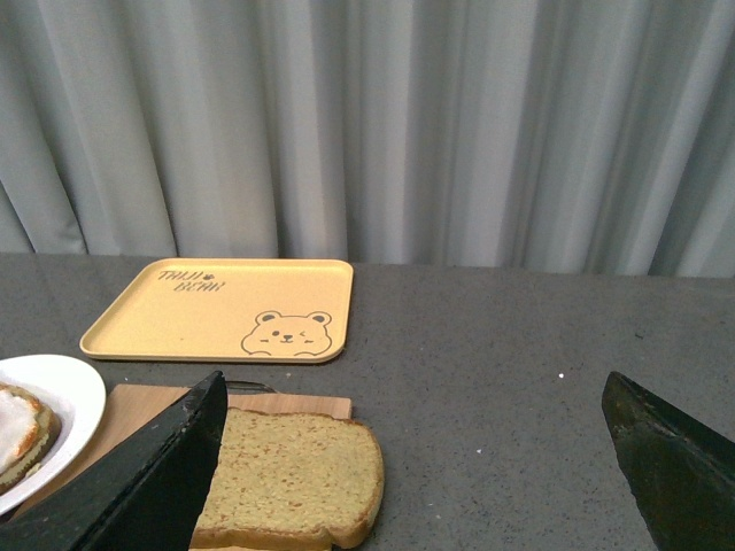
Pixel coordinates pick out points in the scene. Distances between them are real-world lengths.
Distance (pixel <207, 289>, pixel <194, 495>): 60 centimeters
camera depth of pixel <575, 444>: 41 centimeters
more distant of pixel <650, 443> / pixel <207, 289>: pixel <207, 289>
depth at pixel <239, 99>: 60 centimeters
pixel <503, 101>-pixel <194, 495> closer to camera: pixel <194, 495>
